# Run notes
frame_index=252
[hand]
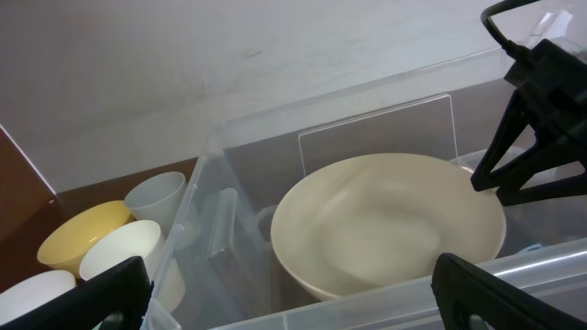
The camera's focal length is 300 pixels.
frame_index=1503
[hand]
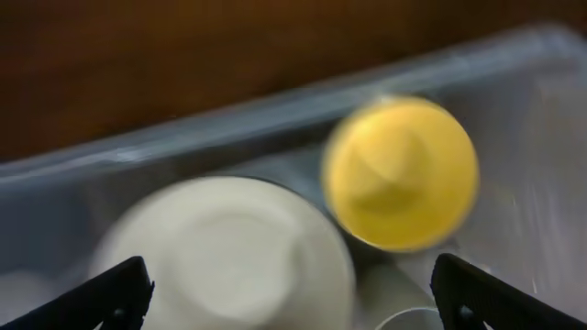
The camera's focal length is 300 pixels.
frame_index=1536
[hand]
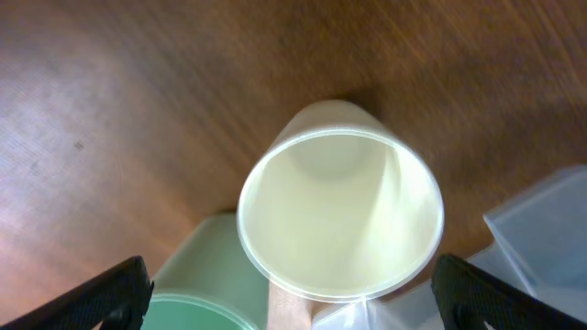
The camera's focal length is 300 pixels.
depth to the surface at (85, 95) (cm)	18.9
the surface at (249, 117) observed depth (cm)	18.5
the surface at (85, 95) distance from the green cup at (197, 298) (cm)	14.8
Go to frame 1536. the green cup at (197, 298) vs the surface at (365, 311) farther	surface at (365, 311)
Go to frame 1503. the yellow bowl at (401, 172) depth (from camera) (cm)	27.6
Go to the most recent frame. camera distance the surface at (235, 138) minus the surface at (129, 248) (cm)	-5.1
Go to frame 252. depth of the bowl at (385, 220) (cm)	30.4
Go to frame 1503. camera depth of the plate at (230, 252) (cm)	28.2
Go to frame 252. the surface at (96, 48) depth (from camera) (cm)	53.6
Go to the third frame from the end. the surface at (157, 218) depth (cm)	34.2
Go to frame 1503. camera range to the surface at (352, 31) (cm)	28.7
